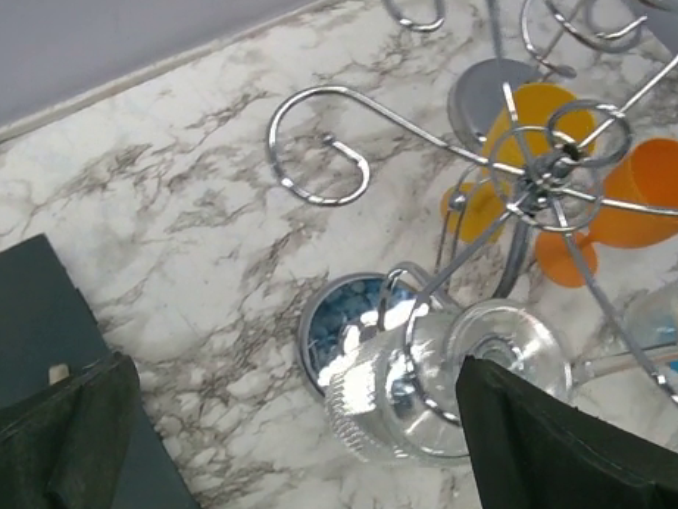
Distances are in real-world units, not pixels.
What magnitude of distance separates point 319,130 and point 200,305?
9.46 inches

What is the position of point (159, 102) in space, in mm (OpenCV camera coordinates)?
(-192, -162, 624)

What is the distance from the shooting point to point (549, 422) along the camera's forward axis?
96 millimetres

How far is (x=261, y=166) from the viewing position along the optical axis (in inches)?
24.26

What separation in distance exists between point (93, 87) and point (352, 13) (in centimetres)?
32.0

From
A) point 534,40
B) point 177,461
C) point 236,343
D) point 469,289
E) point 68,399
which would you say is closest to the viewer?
point 68,399

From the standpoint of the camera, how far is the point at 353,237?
60.4 centimetres

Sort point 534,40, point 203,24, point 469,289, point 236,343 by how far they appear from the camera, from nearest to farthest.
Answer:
1. point 236,343
2. point 469,289
3. point 203,24
4. point 534,40

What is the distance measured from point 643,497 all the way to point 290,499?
1.535ft

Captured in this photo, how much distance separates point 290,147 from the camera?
633 millimetres

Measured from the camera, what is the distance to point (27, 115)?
0.587 meters

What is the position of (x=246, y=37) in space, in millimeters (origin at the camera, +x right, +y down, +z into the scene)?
(-108, -250, 682)

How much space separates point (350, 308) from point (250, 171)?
18.3 centimetres

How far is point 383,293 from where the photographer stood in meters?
0.559

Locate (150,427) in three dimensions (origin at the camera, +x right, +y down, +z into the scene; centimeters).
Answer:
(-15.1, 13.9, 44.8)

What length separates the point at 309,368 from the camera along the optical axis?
52.4 cm

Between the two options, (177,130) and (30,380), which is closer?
(30,380)

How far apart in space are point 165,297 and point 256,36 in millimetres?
335

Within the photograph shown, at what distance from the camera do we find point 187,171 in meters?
0.597

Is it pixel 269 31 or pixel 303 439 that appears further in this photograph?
pixel 269 31

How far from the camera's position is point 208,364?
1.711 feet

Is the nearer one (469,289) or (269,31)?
(469,289)

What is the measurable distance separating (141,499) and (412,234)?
36.6cm
